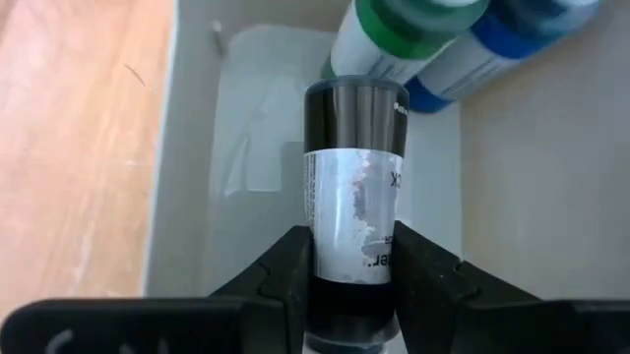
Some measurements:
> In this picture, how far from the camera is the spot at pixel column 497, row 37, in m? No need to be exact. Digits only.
0.10
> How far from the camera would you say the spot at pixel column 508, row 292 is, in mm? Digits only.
61
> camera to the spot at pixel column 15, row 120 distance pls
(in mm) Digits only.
135
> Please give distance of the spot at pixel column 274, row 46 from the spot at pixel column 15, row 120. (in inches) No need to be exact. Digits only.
5
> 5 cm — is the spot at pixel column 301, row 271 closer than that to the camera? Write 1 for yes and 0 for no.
0
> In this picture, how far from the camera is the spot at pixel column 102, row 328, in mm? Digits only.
37
